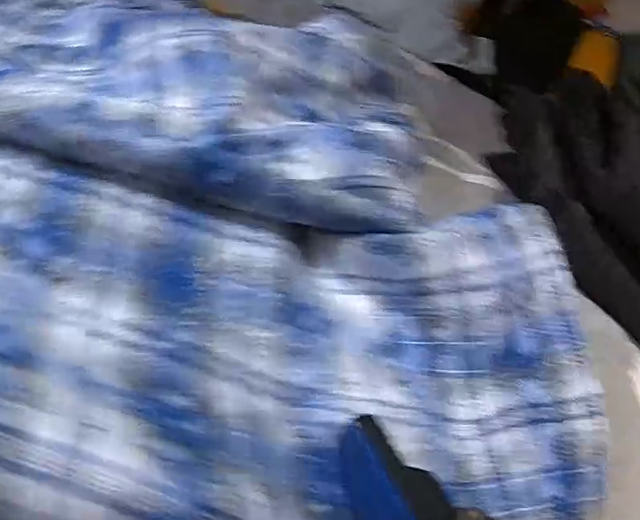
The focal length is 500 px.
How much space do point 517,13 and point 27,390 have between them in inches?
41.23

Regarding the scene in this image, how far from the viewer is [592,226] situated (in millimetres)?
272

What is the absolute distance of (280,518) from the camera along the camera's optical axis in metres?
0.103

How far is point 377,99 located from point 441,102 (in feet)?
0.890

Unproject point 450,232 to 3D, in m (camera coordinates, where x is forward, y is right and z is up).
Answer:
(0.172, 0.047, 0.010)

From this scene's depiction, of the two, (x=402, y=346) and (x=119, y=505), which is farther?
(x=402, y=346)

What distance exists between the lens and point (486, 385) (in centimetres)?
16.6

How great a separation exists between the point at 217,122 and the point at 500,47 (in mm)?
788

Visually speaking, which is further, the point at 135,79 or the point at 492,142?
the point at 492,142

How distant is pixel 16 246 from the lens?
123 millimetres

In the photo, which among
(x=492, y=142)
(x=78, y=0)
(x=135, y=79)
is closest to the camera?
(x=135, y=79)

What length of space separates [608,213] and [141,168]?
25.9 cm

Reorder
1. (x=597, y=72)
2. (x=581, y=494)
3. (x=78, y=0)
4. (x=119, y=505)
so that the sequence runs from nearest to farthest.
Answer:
1. (x=119, y=505)
2. (x=581, y=494)
3. (x=78, y=0)
4. (x=597, y=72)

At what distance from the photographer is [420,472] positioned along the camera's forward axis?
0.096 meters

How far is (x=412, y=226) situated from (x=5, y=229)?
13.5cm

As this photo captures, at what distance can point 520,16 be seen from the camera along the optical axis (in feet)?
2.791

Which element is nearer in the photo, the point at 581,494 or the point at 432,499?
the point at 432,499

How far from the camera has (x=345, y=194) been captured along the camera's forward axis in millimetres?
180

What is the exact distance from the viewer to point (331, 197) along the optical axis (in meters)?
0.172

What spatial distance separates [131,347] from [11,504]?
52 mm

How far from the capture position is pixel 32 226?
13.2cm

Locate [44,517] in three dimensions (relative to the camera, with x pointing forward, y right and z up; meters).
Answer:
(0.074, -0.050, -0.049)

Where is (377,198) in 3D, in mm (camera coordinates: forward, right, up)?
(194, 23, 24)
